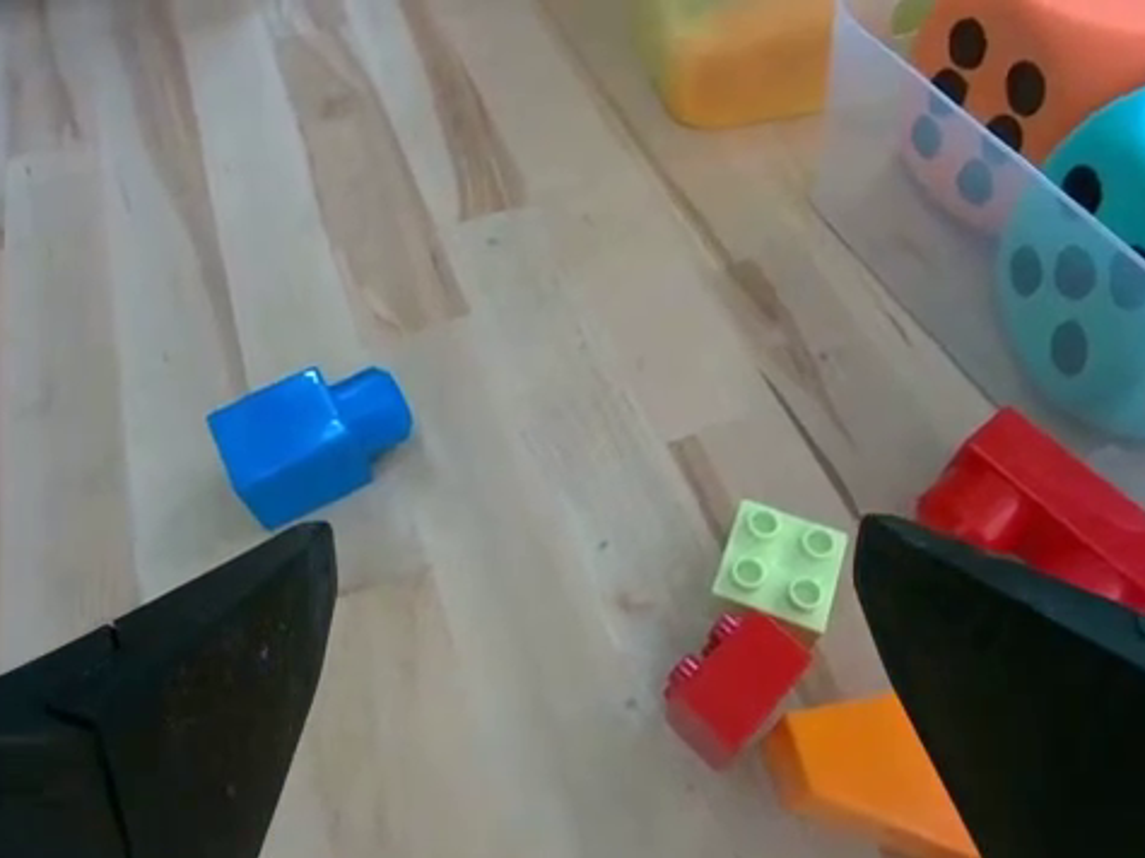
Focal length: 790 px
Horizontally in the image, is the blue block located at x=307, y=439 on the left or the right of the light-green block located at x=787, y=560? left
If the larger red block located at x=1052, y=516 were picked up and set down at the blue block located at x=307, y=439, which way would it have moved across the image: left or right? left
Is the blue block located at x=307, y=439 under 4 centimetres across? no
